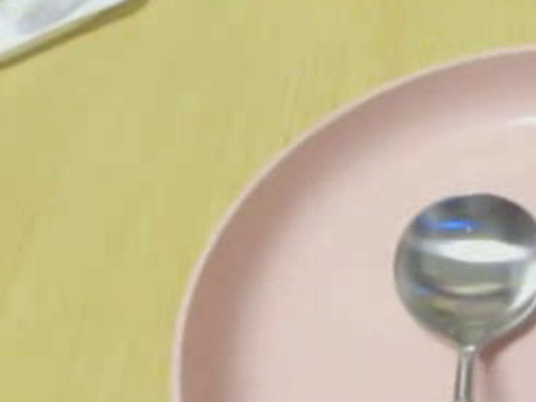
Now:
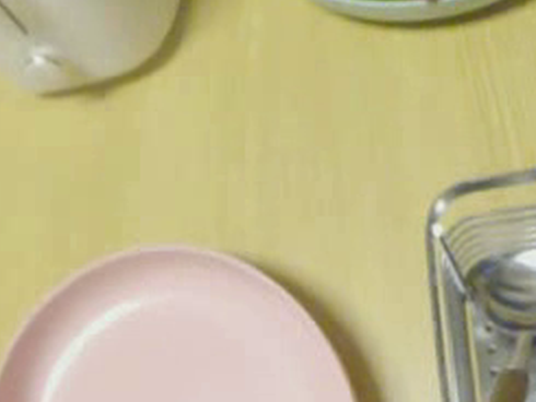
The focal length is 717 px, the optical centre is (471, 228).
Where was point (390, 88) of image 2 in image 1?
out of view
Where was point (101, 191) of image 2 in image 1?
[395, 44]
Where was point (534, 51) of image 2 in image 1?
out of view
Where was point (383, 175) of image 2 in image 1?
out of view
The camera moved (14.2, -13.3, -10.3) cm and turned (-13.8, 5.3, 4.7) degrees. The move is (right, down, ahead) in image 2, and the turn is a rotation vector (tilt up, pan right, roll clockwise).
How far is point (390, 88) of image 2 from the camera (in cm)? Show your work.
In image 1: out of view, so can't triangulate
Estimated depth ≈ 37.5 cm
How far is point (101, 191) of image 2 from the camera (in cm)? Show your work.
In image 1: (395, 44)
Lens distortion: too large to triangulate
Estimated depth ≈ 37.2 cm
